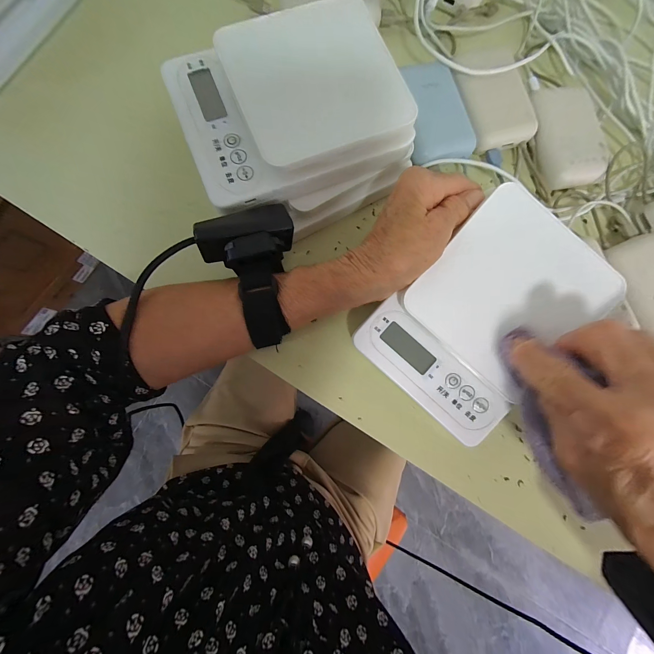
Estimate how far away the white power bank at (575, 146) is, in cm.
28.0
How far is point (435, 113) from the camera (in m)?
0.265
